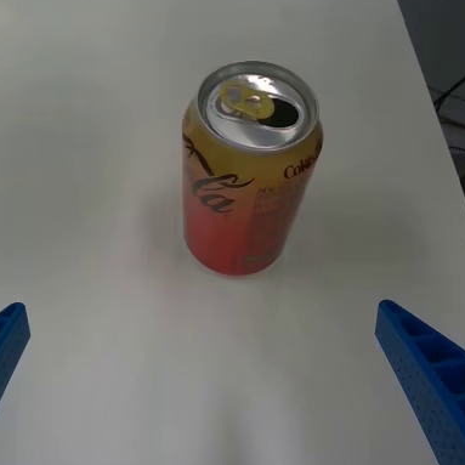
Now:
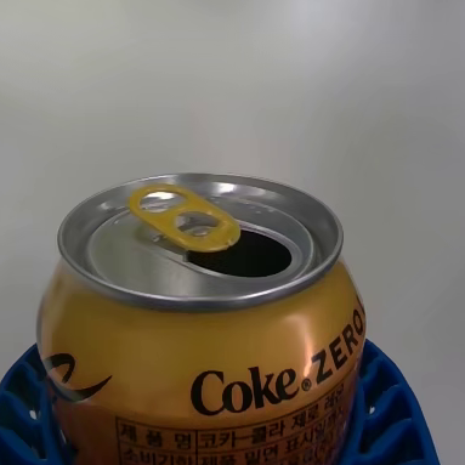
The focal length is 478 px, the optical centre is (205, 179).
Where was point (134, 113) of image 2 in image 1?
[29, 77]
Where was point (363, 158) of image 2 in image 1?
[261, 41]
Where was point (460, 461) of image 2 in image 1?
[418, 265]
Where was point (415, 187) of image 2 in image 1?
[321, 49]
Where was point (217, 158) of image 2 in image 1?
[117, 87]
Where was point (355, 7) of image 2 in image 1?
out of view
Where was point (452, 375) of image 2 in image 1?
[394, 195]
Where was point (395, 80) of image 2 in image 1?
out of view
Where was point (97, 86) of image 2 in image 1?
out of view
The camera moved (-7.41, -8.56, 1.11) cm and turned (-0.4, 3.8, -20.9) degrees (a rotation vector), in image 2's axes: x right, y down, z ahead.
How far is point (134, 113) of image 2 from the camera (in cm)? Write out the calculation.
Match in image 1: (29, 77)
Lens distortion: small
Corrected for the turn = (29, 77) rotated by (0.4, -3.8, 20.9) degrees = (43, 8)
Shift in y = 8 - 113 = -105 px
Pixels from centre = 8 - 179 = -171 px
Depth = (focal length * move down - pixels from centre * move ahead) / shift = (478 * (-8.56) - (-171) * 1.11) / (-105) = (-4091.68 - (-189.81)) / (-105) = -3901.87 / (-105) = 37.2 cm
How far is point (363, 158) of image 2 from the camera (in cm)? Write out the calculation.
Match in image 1: (261, 41)
Lens distortion: small
Corrected for the turn = (261, 41) rotated by (0.4, -3.8, 20.9) degrees = (276, 62)
Shift in y = 62 - 158 = -96 px
Pixels from centre = 62 - 179 = -117 px
Depth = (focal length * move down - pixels from centre * move ahead) / shift = (478 * (-8.56) - (-117) * 1.11) / (-96) = (-4091.68 - (-129.87)) / (-96) = -3961.81 / (-96) = 41.3 cm
